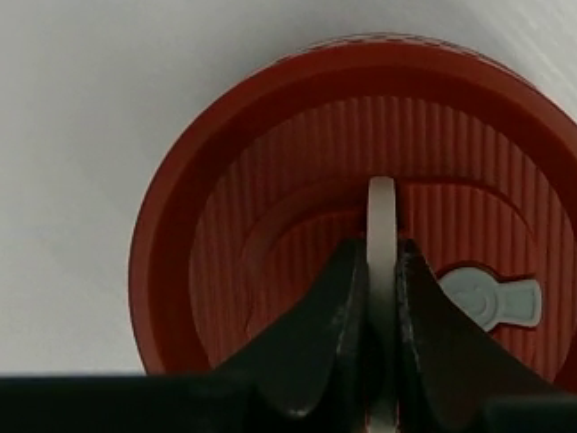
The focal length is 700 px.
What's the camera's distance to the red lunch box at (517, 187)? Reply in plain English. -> The red lunch box at (517, 187) is at a depth of 0.144 m.
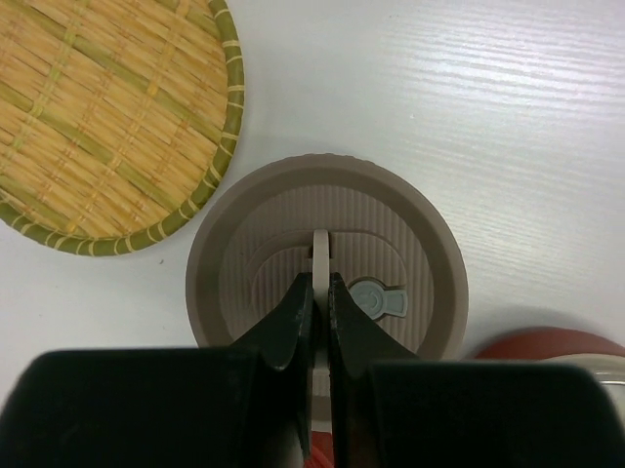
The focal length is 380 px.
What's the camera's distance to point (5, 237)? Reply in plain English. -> Point (5, 237) is at a depth of 0.239 m.
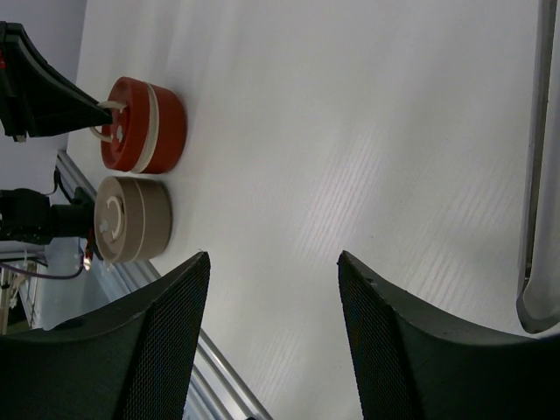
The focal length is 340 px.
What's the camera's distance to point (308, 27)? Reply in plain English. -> Point (308, 27) is at a depth of 0.295 m.
